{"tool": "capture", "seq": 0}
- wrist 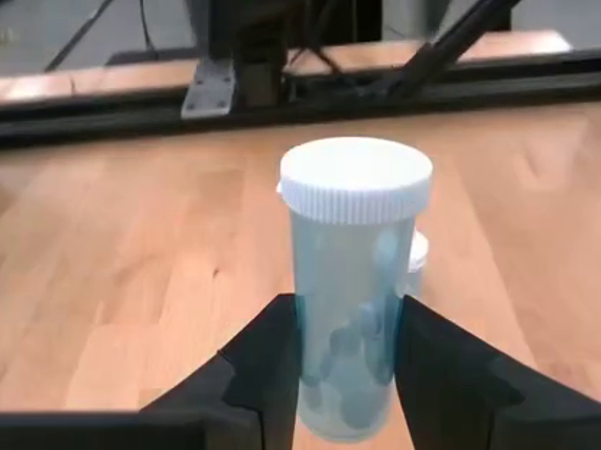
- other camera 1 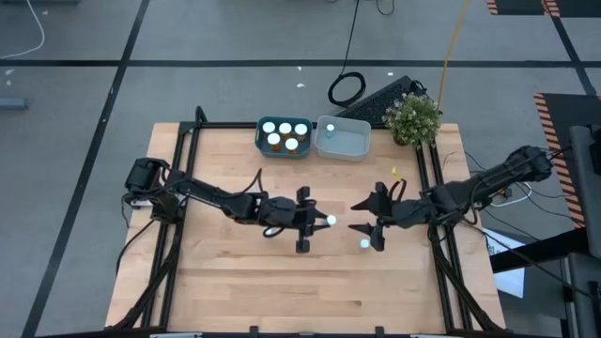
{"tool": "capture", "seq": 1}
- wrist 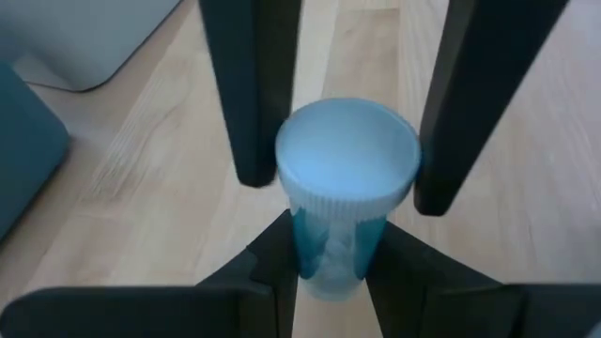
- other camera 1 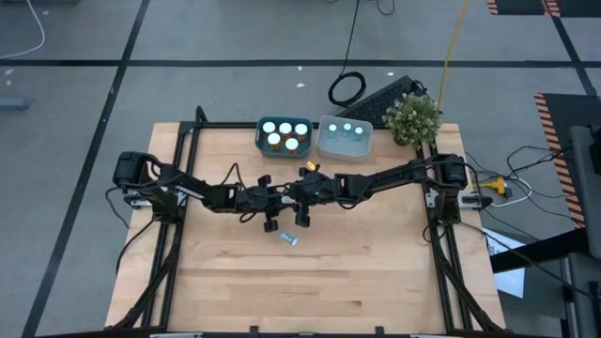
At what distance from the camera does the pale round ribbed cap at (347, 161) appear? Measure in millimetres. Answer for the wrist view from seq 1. 54
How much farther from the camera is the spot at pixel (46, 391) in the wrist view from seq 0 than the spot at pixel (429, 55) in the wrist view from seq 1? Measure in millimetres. 80
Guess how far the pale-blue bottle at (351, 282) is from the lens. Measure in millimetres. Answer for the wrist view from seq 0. 81
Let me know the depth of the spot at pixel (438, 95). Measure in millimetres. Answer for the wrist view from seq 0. 459
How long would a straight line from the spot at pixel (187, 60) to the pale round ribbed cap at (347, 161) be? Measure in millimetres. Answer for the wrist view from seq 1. 237
